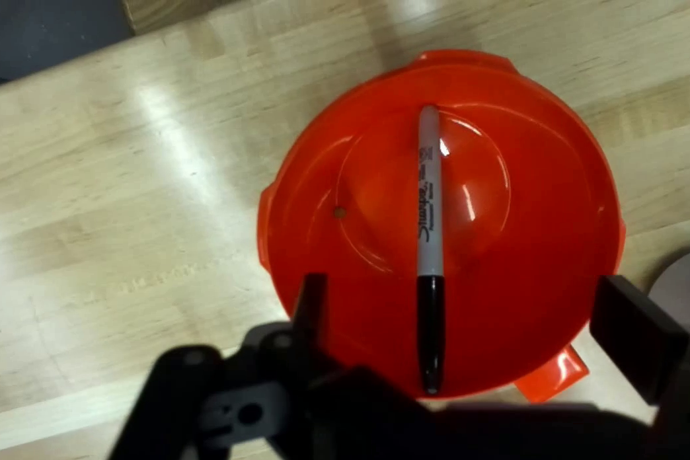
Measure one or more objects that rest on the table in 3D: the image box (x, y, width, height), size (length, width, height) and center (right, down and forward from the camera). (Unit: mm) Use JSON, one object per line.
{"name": "white cylindrical object", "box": [418, 106, 25, 170], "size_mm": [69, 11, 57], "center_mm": [40, -23, 230]}

